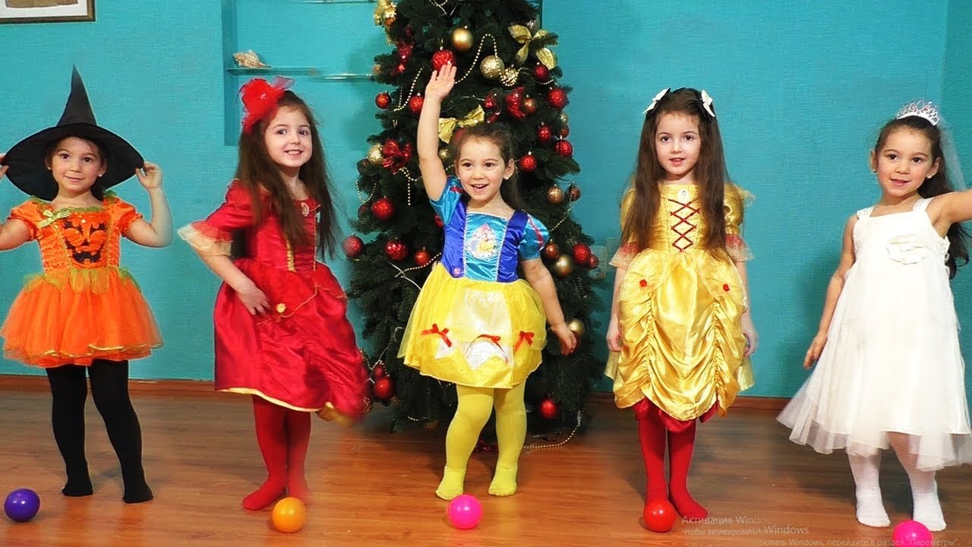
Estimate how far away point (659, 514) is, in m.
2.336
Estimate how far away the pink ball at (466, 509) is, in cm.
233.6
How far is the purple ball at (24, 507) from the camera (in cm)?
235.4
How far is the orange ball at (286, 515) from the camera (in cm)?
231.1
